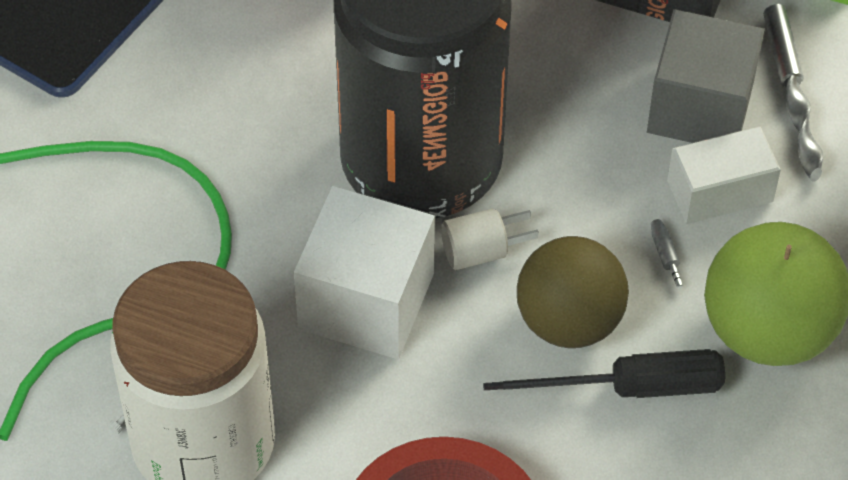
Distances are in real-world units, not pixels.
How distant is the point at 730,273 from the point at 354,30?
0.723 feet

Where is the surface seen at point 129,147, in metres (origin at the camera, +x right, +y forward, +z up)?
(-0.158, 1.264, 0.050)

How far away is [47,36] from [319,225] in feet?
0.739

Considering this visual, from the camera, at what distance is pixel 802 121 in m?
1.267

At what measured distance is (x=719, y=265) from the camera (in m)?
1.169

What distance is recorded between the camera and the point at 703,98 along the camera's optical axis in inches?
48.70

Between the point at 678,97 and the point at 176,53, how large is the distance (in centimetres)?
28.1

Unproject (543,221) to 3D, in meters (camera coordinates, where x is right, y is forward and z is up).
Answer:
(0.063, 1.245, 0.010)

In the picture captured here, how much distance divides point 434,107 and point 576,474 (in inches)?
7.66

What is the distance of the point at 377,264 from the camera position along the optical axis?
1.165 m

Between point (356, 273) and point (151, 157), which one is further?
point (151, 157)

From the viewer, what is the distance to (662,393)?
3.856 ft

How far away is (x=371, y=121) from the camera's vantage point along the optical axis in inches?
46.41

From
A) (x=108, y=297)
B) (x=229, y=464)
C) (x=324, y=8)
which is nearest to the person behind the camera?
(x=229, y=464)

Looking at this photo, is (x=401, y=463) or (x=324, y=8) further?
(x=324, y=8)

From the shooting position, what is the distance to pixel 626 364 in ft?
3.848

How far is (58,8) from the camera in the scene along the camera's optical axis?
1312 millimetres
